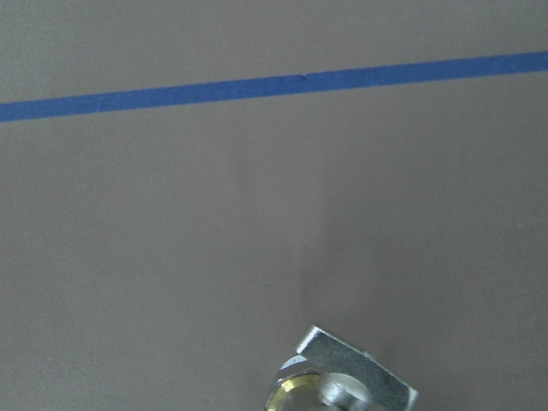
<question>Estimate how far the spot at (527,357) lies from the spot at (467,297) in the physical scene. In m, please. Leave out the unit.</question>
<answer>0.044</answer>
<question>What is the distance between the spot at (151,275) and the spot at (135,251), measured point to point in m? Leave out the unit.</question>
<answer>0.016</answer>
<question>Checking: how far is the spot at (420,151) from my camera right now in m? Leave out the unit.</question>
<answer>0.210</answer>
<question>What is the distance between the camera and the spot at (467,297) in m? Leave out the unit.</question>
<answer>0.208</answer>
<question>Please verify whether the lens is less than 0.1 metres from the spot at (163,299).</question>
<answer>nope</answer>
